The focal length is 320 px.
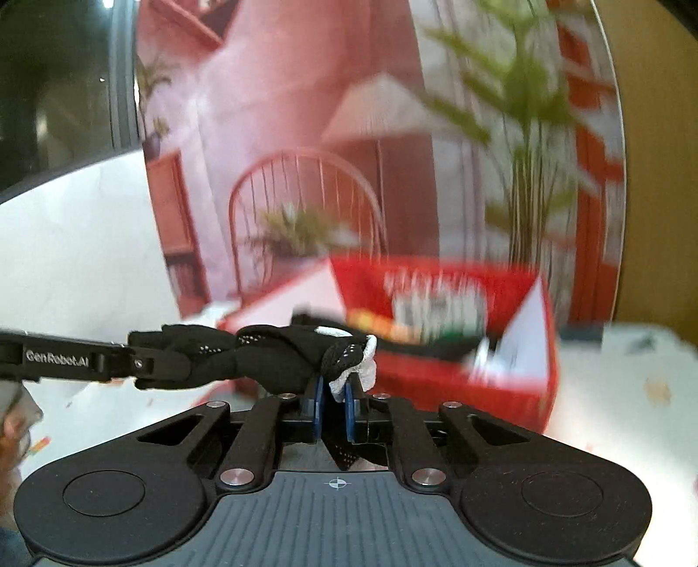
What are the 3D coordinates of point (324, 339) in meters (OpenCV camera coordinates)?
(-0.004, 0.016, 0.151)

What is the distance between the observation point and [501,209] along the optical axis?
53.4 centimetres

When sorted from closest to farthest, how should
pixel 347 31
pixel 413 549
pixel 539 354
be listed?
pixel 413 549, pixel 539 354, pixel 347 31

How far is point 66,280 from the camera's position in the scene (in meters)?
0.921

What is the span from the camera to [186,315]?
103.5 cm

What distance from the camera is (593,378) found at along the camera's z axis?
0.321 metres

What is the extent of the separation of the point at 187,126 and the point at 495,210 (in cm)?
79.5

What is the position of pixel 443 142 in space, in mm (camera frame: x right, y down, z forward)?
(205, -301, 528)

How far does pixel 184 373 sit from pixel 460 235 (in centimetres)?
56.8

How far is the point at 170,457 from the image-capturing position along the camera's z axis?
0.058 metres

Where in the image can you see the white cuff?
(360, 370)

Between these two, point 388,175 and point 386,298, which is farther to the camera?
point 388,175

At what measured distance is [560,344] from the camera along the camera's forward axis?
1.331 feet

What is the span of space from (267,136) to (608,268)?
78.1cm

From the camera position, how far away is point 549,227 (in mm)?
501

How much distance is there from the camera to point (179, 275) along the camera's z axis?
0.970 metres

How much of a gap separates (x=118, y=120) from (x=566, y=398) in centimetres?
162.2

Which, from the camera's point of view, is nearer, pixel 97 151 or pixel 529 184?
pixel 529 184
